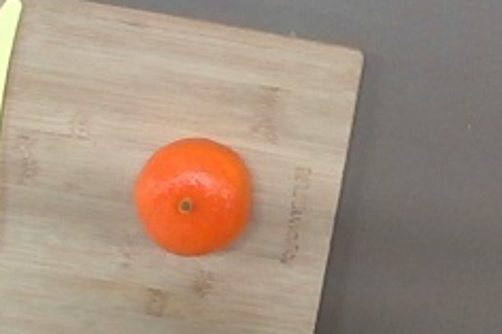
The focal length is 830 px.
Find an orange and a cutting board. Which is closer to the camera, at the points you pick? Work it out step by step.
Orange: pixel (190, 192), depth ≈ 49.9 cm
Cutting board: pixel (111, 84), depth ≈ 55.1 cm
Comparison: 49.9 < 55.1
Closer: orange
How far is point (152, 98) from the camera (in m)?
0.55
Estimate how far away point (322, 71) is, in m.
0.55
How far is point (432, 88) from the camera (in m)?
0.56
